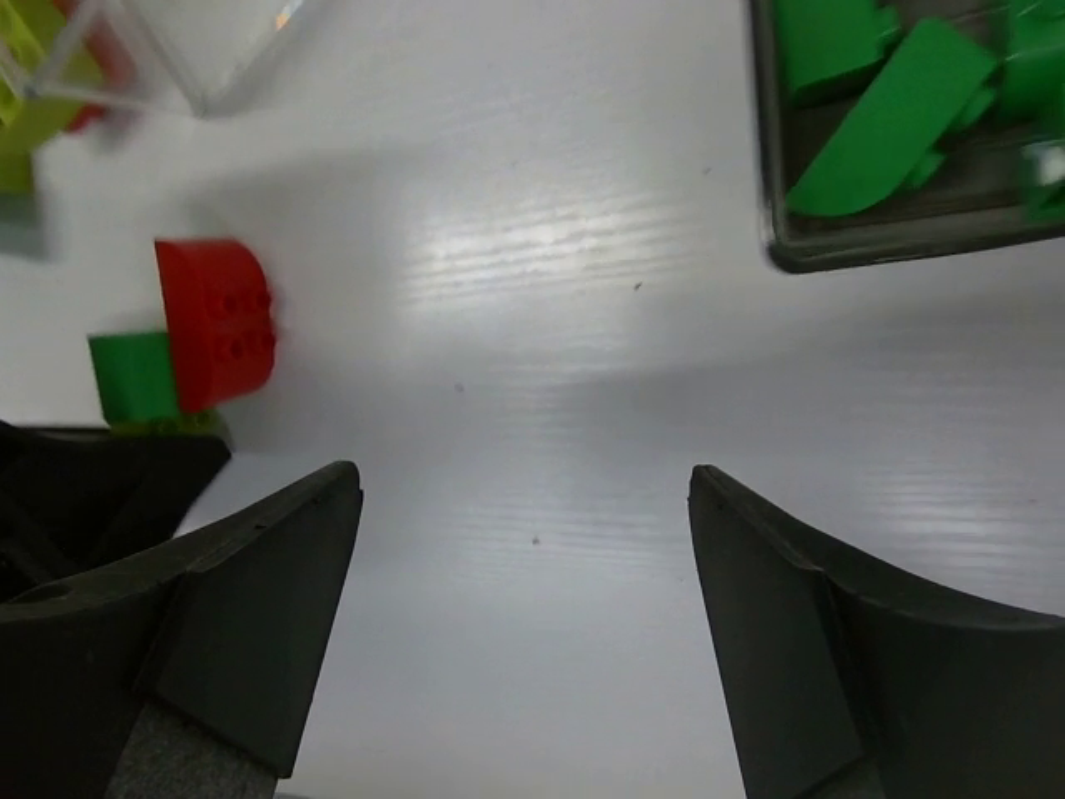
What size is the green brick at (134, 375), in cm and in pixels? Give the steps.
Real span: about 3.1 cm
Endpoints: (128, 336), (142, 421)
Span in the image = sqrt((142 - 128)^2 + (421 - 336)^2) = 86 px
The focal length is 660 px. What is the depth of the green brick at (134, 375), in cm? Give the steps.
Distance = focal length * real span / span in the image = 660 * 3.1 / 86 = 23.8 cm
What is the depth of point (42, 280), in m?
0.289
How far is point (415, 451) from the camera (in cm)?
24.8
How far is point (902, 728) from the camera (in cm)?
6.1
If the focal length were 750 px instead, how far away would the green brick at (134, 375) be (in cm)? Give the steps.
Distance = focal length * real span / span in the image = 750 * 3.1 / 86 = 27.0 cm
